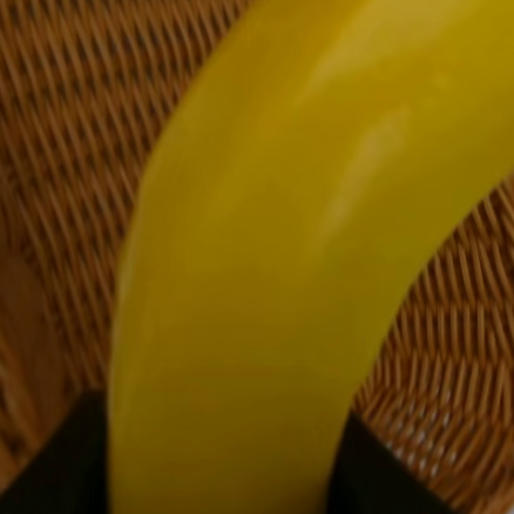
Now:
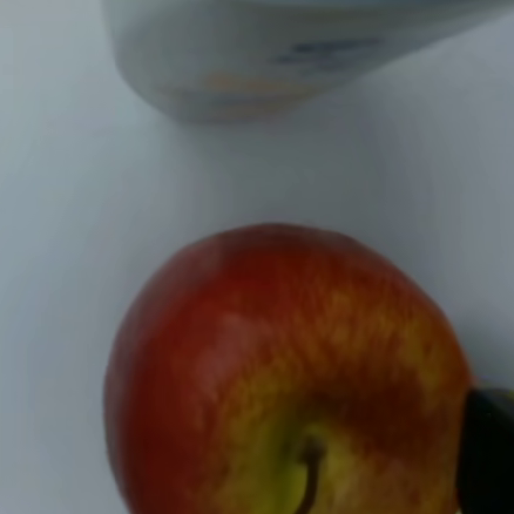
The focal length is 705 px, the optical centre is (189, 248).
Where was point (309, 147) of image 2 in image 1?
out of view
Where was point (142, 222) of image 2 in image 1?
out of view
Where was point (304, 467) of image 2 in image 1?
out of view
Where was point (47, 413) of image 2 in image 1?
out of view
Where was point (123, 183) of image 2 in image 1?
out of view
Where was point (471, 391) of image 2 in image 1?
on the gripper
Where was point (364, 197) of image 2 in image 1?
out of view
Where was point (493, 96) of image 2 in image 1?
out of view
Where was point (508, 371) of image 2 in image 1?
out of view
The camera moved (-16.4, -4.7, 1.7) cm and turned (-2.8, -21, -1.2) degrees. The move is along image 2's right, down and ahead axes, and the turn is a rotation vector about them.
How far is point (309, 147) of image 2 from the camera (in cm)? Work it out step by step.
Same point in image 1: out of view, so can't triangulate
Depth ≈ 19.5 cm
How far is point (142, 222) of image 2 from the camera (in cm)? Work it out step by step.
Same point in image 1: out of view, so can't triangulate
Depth ≈ 19.2 cm
